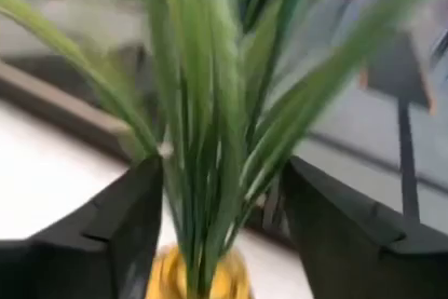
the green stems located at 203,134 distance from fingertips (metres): 0.017
